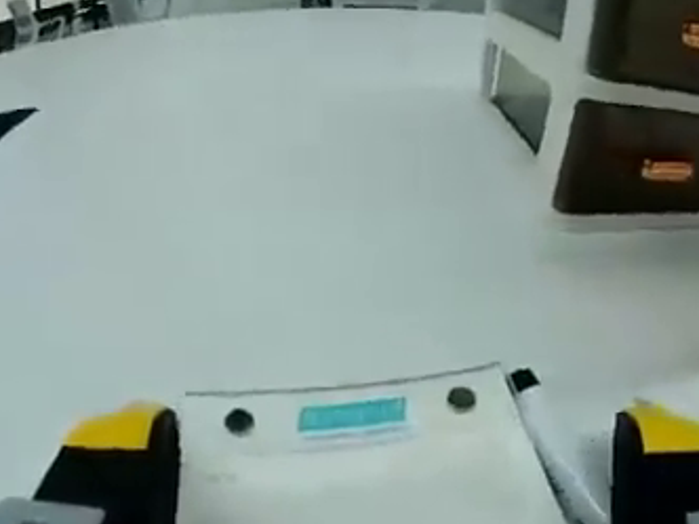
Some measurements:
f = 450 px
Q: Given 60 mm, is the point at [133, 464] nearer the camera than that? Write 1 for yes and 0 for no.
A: 0
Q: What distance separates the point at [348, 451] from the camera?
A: 108 mm
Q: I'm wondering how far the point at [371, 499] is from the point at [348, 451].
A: 15 mm
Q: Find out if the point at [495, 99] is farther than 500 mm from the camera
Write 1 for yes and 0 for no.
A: 0
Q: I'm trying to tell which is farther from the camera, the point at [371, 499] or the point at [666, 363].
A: the point at [666, 363]
